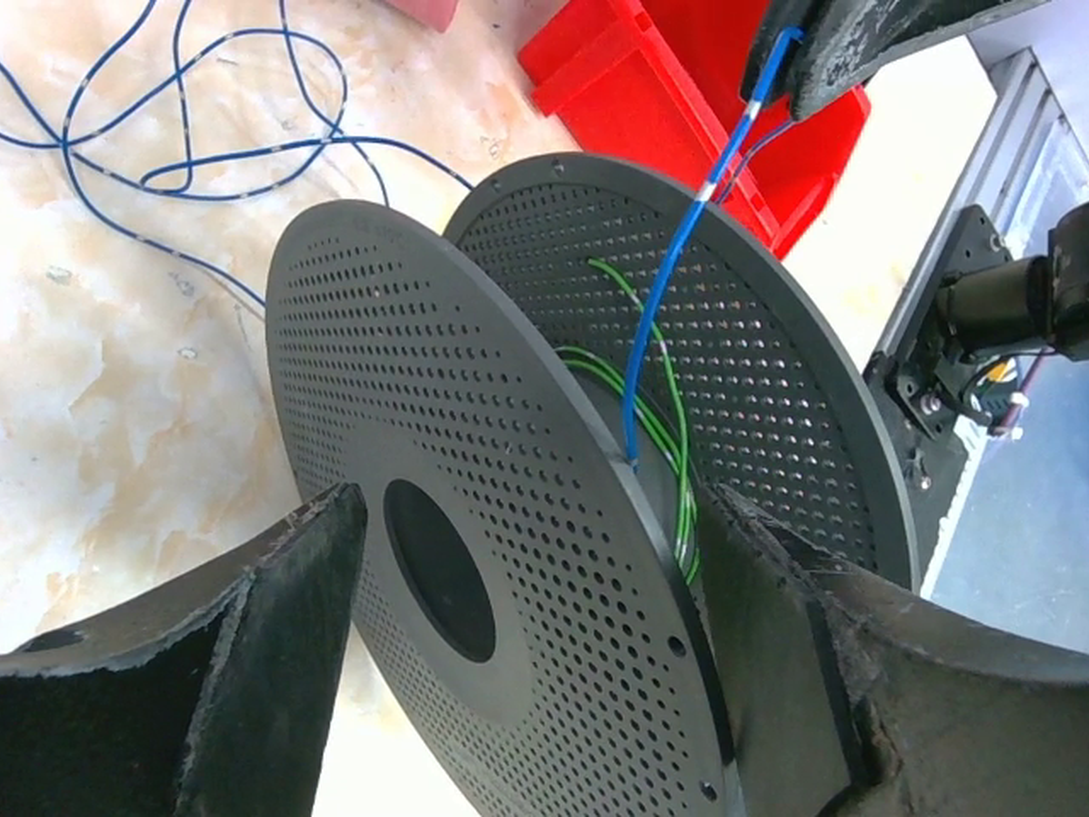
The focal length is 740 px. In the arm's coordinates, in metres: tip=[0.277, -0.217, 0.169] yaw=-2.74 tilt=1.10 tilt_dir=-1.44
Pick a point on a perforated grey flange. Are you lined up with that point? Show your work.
Perforated grey flange: at (540, 645)
Going straight down, the gripper lands at: (529, 503)
Offset right in the picture ≈ 0.005 m
Offset up in the picture ≈ -0.029 m
Picture right, in the arm's axes = (cos(yaw), sin(yaw)) = (cos(-2.74), sin(-2.74)) = (-0.920, -0.391)
Picture up, in the arm's axes = (-sin(yaw), cos(yaw)) = (0.391, -0.920)
Move = offset right × picture right + offset up × picture up = 0.005 × (-0.920, -0.391) + (-0.029) × (0.391, -0.920) = (-0.016, 0.025) m
Goal = tip + move = (0.277, -0.217) + (-0.016, 0.025) = (0.261, -0.192) m
Distance to move = √((-0.016)² + 0.025²) = 0.030 m
Lined up (within 0.02 m)? 0.030 ≥ 0.02, so no
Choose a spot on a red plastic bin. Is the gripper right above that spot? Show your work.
Red plastic bin: at (635, 63)
Going straight down, the gripper lands at: (529, 503)
Offset right in the picture ≈ 0.100 m
Offset up in the picture ≈ 0.190 m
Picture right, in the arm's axes = (cos(yaw), sin(yaw)) = (cos(-2.74), sin(-2.74)) = (-0.920, -0.391)
Picture up, in the arm's axes = (-sin(yaw), cos(yaw)) = (0.391, -0.920)
Move = offset right × picture right + offset up × picture up = 0.100 × (-0.920, -0.391) + 0.190 × (0.391, -0.920) = (-0.018, -0.214) m
Goal = tip + move = (0.277, -0.217) + (-0.018, -0.214) = (0.259, -0.431) m
Distance to move = √((-0.018)² + (-0.214)²) = 0.215 m
Lined up (within 0.02 m)? 0.215 ≥ 0.02, so no
